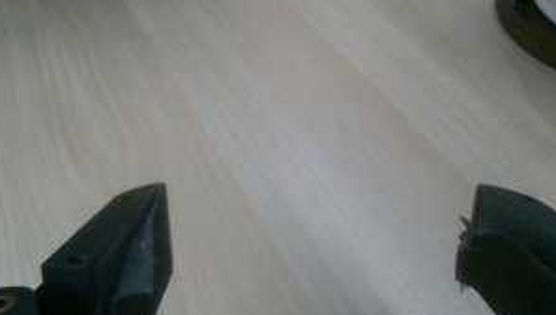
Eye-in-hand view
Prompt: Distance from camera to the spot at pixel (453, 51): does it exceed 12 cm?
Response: Yes

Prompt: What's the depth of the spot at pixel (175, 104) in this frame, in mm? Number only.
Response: 201

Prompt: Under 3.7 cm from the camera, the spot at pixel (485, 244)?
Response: No

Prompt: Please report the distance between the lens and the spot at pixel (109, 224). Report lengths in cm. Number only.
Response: 7.6

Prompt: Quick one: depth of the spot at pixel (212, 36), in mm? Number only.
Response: 228

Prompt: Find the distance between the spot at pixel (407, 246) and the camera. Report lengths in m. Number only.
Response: 0.151

